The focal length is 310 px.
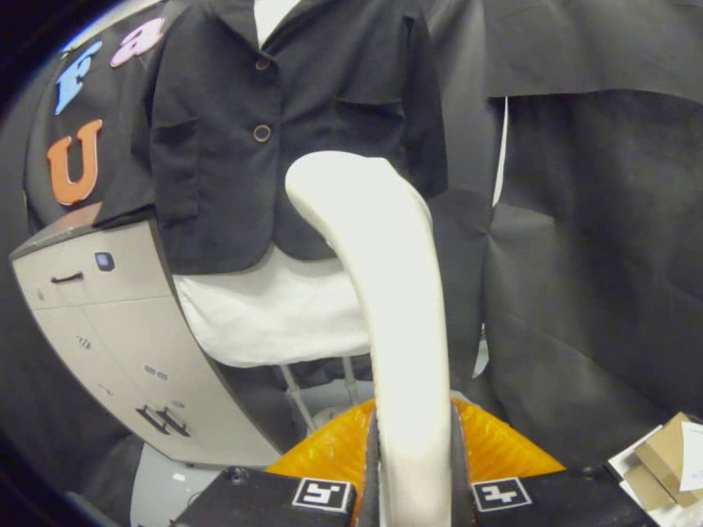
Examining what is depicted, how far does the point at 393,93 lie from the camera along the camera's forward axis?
1.233ft

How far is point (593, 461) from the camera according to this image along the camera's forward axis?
0.538m

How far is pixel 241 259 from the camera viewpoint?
39.7 centimetres

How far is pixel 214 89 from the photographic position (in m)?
0.322

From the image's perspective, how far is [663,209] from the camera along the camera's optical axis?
350 millimetres

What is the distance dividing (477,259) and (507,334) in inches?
13.56

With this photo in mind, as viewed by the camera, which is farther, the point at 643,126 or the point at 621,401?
the point at 621,401

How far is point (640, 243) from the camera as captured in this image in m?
0.431

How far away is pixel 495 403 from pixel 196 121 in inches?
61.59

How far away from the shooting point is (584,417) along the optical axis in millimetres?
625

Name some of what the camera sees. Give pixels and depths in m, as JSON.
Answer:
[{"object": "white shirt", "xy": [279, 309], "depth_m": 0.439}, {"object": "dark buttoned jacket", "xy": [288, 105], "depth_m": 0.355}]

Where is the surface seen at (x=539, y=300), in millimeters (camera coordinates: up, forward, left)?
(-129, 826, -585)

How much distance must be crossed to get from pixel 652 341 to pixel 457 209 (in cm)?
75.9

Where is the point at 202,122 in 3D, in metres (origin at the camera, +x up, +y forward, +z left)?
(0.217, 0.335, 0.217)

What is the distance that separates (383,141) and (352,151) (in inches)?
1.87

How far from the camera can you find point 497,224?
0.979 m

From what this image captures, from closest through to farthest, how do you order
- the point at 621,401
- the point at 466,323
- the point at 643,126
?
the point at 643,126 < the point at 621,401 < the point at 466,323

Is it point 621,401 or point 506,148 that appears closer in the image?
point 621,401
